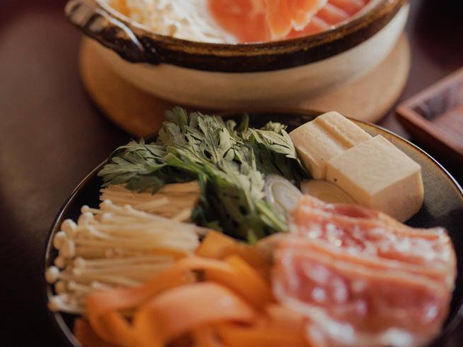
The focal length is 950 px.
> How long is the wooden trivet in actual size? Roughly is fine.
roughly 0.23 m
